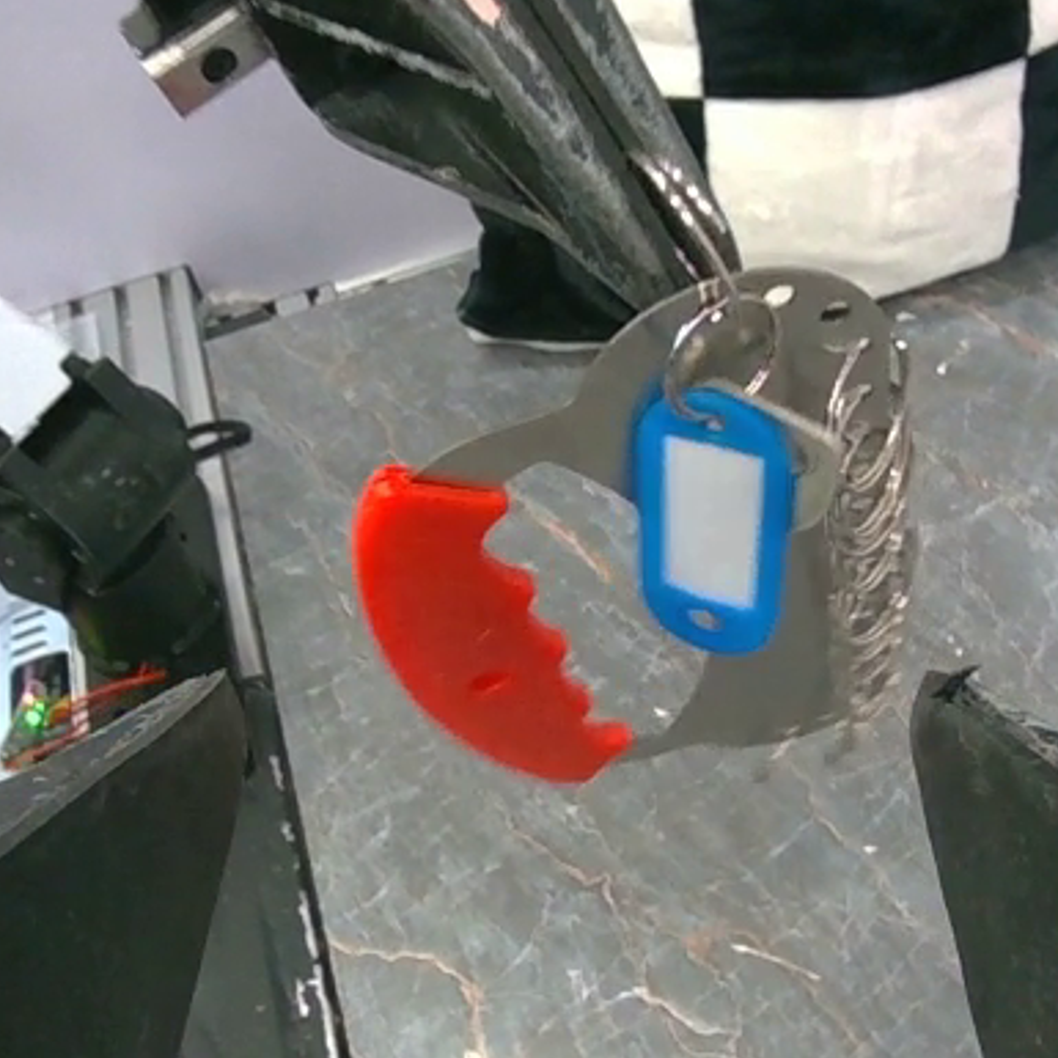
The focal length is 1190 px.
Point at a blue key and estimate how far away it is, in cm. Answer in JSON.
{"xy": [710, 454], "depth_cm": 15.2}
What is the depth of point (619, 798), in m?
0.492
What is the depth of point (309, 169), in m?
0.773
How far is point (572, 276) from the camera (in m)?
0.654
